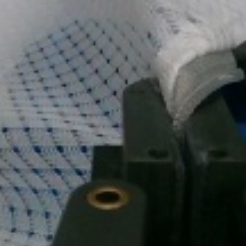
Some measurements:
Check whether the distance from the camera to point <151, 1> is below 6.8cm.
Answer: no
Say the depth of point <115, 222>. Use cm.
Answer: 7cm
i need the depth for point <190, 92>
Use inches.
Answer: 4in
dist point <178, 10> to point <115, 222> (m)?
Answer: 0.09m
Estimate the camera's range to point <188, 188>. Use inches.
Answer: 3in
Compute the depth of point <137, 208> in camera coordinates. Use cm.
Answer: 7cm
